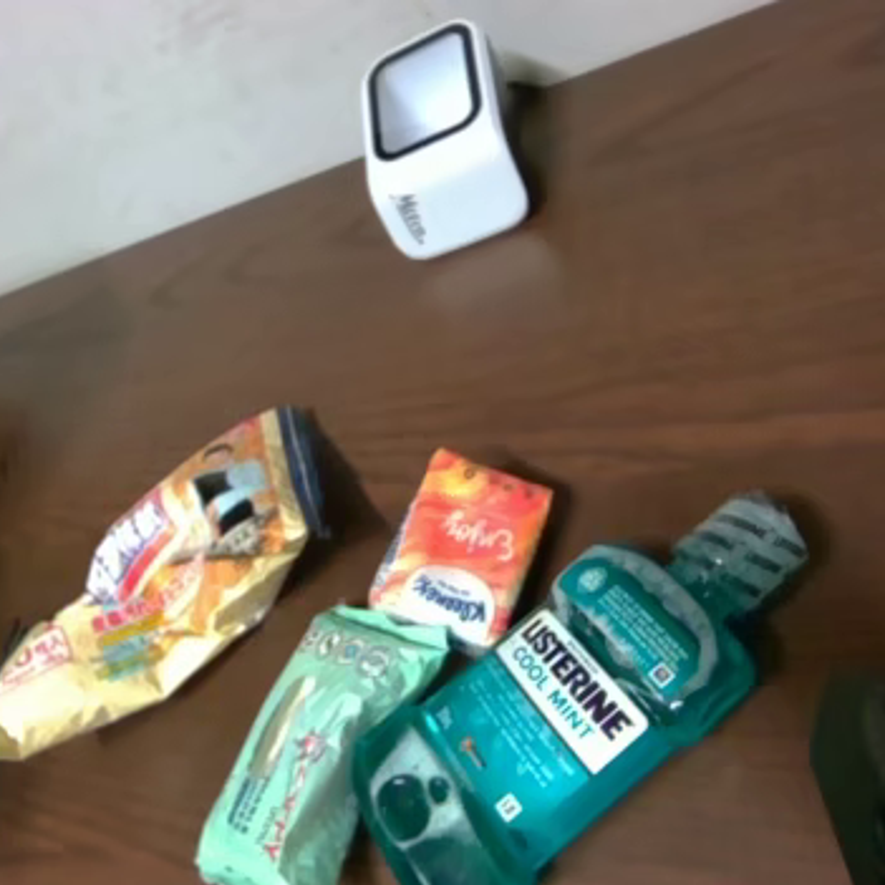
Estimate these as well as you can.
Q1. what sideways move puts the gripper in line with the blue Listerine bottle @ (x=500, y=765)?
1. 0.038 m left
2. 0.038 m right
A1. 2

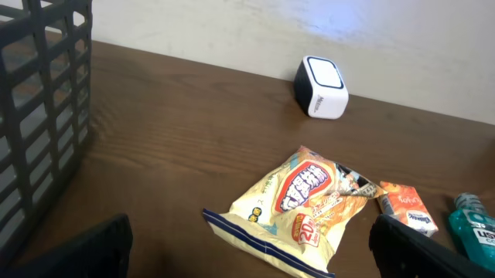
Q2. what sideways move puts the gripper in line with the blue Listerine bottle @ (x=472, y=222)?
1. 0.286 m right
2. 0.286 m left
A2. 1

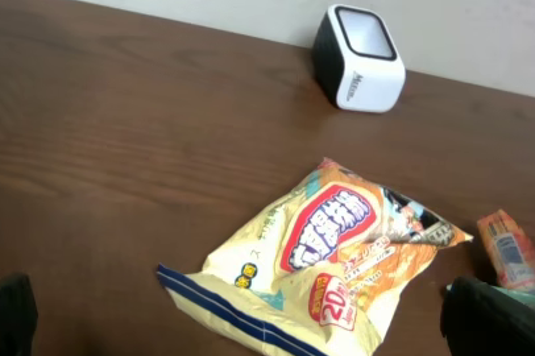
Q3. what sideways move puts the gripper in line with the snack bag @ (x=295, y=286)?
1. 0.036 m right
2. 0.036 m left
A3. 1

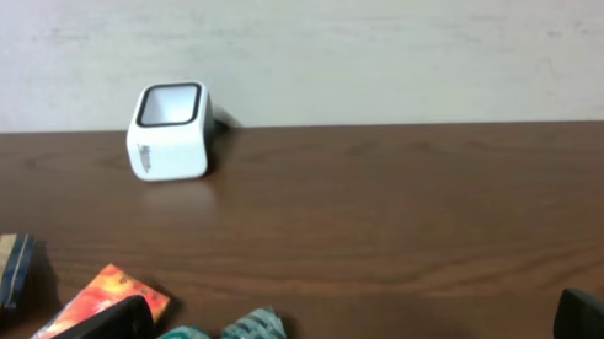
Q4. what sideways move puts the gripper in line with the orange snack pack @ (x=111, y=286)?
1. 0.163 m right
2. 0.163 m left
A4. 2

